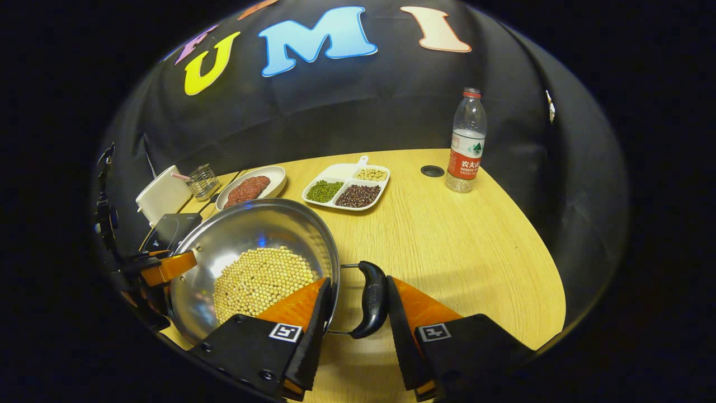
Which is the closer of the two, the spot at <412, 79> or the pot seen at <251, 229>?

That's the pot seen at <251, 229>.

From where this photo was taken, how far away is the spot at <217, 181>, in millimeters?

Around 492 mm.

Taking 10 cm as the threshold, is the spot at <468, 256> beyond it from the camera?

Yes

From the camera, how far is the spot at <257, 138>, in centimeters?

Somewhere near 53.2 cm.

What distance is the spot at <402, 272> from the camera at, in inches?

It's 8.1 in away.

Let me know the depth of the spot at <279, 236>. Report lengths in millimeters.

Around 239 mm.

